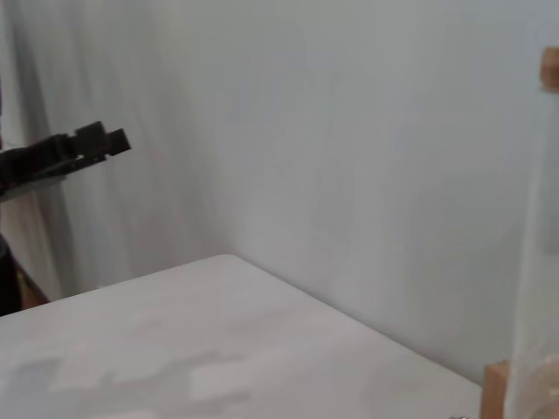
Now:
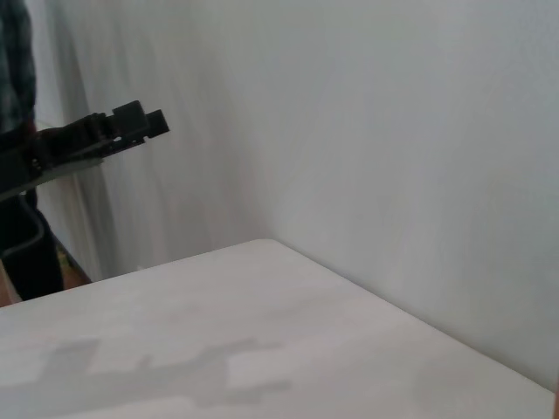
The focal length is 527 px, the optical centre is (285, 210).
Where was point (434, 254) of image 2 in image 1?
[383, 266]
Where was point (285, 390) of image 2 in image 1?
[243, 400]
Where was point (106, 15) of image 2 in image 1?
[66, 35]
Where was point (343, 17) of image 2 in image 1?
[295, 44]
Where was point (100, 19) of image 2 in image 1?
[59, 39]
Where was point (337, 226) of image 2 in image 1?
[294, 241]
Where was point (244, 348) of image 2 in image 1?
[205, 361]
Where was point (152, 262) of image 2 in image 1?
[113, 280]
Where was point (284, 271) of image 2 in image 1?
[244, 285]
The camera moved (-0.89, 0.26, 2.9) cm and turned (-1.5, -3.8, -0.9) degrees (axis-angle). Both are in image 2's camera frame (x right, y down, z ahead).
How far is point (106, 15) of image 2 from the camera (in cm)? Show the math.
Match in image 1: (66, 35)
Lens distortion: small
Corrected for the turn = (66, 35) rotated by (1.5, 3.8, 0.9) degrees = (107, 21)
Shift in y = 21 − 15 = 6 px, too small to triangulate
Depth ≈ 129.8 cm
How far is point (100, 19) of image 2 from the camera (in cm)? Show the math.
Match in image 1: (59, 39)
Lens distortion: small
Corrected for the turn = (59, 39) rotated by (1.5, 3.8, 0.9) degrees = (100, 25)
Shift in y = 25 − 19 = 6 px, too small to triangulate
Depth ≈ 135.1 cm
